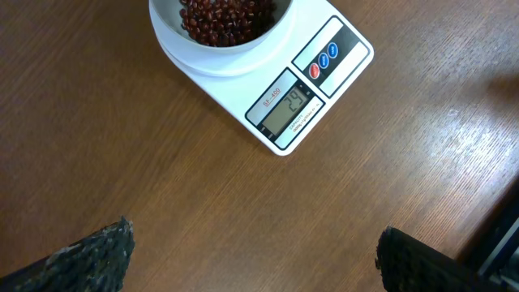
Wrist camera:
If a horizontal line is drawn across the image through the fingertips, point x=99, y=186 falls above it.
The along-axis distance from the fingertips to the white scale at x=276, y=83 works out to 20 centimeters.
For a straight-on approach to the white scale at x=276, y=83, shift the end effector 2 centimeters right and 1 centimeter up.
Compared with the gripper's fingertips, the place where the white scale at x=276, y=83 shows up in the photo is higher.
